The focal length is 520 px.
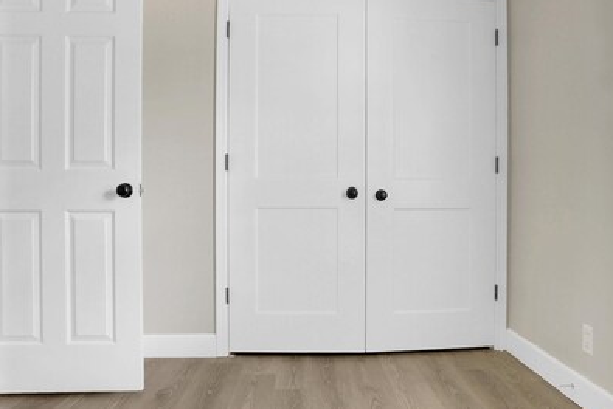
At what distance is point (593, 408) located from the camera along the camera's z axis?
7.10 ft

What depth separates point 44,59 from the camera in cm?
242

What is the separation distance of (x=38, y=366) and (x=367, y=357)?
5.44 feet

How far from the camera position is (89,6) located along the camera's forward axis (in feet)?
7.89

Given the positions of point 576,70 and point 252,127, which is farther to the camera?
point 252,127

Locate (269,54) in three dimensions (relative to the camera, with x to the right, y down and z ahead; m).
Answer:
(-0.21, -0.86, 2.92)

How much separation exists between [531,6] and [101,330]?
2745mm

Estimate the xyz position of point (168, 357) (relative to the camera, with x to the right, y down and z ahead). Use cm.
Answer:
(-77, 85, 302)

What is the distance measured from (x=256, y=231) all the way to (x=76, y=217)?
947mm

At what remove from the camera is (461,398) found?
2386 mm

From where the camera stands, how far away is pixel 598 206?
2142mm

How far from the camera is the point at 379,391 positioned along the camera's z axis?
2.51m

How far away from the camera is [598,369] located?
7.09 ft

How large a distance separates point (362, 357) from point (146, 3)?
2361 millimetres

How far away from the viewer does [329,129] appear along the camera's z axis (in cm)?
294

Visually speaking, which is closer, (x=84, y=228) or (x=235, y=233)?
(x=84, y=228)

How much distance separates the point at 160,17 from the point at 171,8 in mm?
82

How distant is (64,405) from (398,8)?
263 cm

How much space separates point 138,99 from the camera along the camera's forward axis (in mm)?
2445

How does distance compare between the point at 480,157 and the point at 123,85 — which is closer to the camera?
the point at 123,85

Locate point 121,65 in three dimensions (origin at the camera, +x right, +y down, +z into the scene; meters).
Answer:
(-0.86, -0.65, 2.42)
